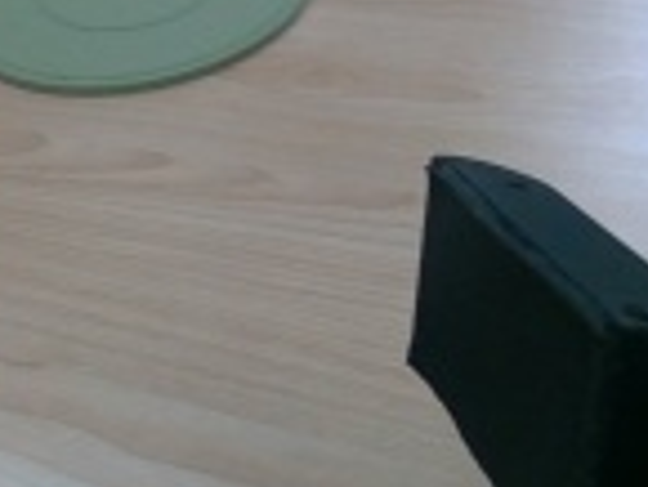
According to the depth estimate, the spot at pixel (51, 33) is thirty-nine centimetres from the camera.
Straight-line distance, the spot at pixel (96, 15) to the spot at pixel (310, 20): nine centimetres.
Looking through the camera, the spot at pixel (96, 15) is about forty centimetres away.
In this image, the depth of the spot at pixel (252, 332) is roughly twenty-eight centimetres.
